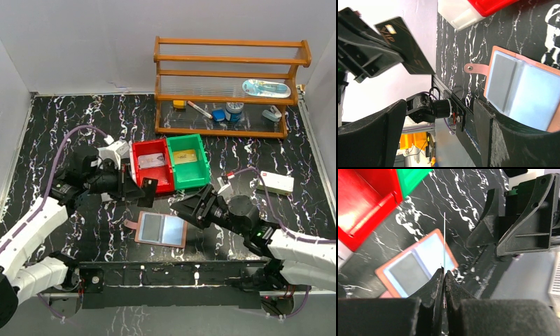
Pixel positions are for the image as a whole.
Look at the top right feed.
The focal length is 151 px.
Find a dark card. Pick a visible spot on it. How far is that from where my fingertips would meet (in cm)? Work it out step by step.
Where the fingertips would meet: pixel (438, 102), depth ≈ 14.9 cm
Dark card: pixel (405, 48), depth ≈ 19.6 cm
Ahead = object depth - fingertip depth = 19.6 - 14.9 = 4.7 cm
Right of the fingertips ≈ -4.6 cm
Down from the fingertips ≈ -6.5 cm
Total distance = √(ahead² + right² + down²) = √(4.7² + (-4.6)² + (-6.5)²) = 9.2 cm
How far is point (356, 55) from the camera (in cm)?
22.9
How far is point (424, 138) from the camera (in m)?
0.930
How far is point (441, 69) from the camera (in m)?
0.634
